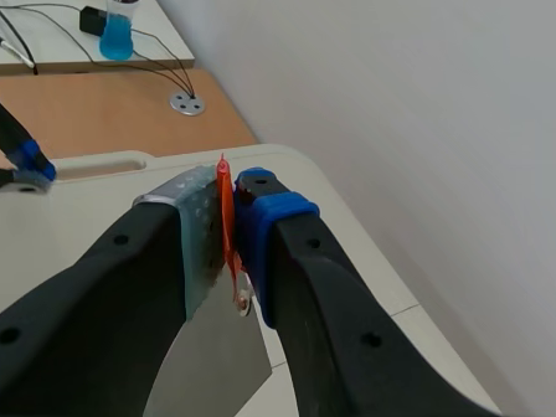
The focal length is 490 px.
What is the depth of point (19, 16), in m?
1.00
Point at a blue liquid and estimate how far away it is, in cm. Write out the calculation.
Location: (116, 39)
Endpoints: (116, 15), (116, 60)
Span in the image = 60 − 15 = 45 px
True span ≈ 9.0 cm
Distance from the camera = focal length × true span ÷ span in the image = 490 × 9.0 ÷ 45 = 98.0 cm
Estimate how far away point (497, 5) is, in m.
0.55
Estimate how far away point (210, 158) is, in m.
0.59
